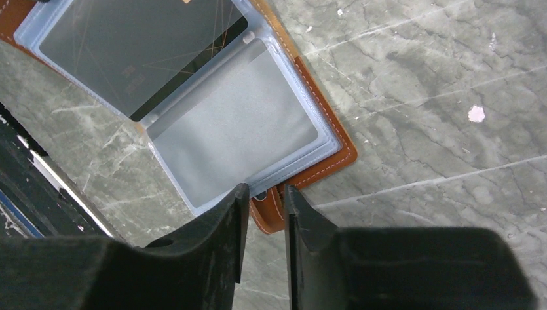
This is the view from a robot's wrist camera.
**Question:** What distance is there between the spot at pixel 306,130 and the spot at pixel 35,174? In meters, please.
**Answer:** Just about 0.211 meters.

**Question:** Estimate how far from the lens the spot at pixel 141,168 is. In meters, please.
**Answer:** Close to 0.185 meters.

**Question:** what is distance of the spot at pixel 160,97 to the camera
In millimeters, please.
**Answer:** 144 millimeters from the camera.

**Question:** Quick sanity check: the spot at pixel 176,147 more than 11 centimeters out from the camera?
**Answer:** yes

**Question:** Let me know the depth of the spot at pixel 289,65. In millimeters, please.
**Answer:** 133 millimeters, roughly.

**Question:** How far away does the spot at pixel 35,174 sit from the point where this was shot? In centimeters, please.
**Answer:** The spot at pixel 35,174 sits about 21.3 centimeters away.

